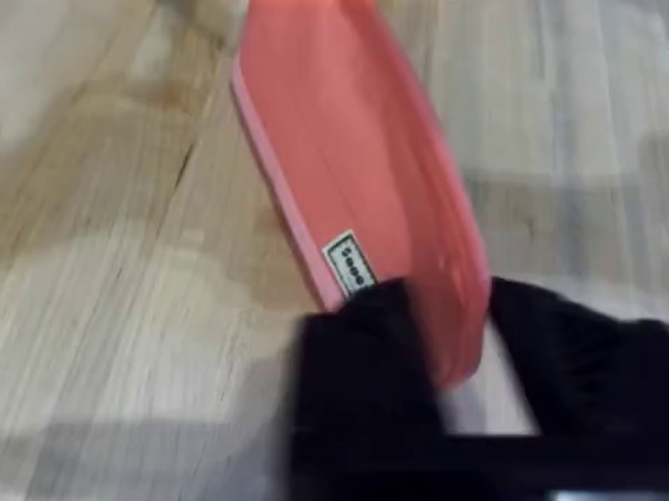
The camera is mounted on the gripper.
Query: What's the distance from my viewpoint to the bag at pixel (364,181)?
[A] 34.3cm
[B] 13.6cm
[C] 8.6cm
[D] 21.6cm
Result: [D]
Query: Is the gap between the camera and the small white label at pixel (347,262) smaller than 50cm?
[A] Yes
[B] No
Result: [A]
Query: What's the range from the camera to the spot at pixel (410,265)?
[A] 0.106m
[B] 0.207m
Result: [B]
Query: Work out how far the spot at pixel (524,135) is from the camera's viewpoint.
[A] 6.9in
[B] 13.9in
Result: [B]
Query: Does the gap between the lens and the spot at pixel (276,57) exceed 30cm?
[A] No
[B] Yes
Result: [A]
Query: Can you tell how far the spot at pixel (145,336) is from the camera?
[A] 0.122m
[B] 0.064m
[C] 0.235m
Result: [C]
